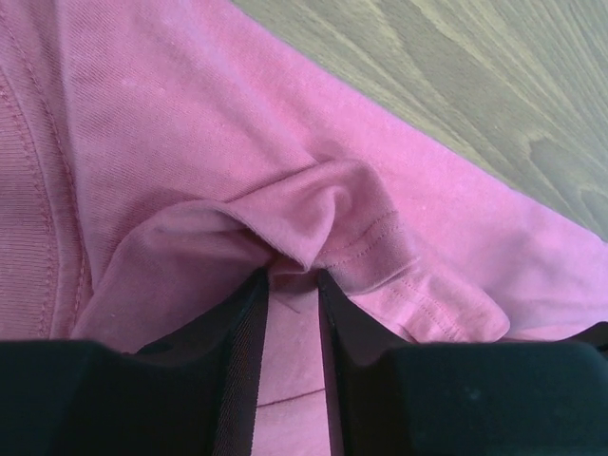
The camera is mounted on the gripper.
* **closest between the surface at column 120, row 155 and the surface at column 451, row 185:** the surface at column 120, row 155
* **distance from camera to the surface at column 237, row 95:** 13.2 cm
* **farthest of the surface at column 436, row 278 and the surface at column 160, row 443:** the surface at column 436, row 278
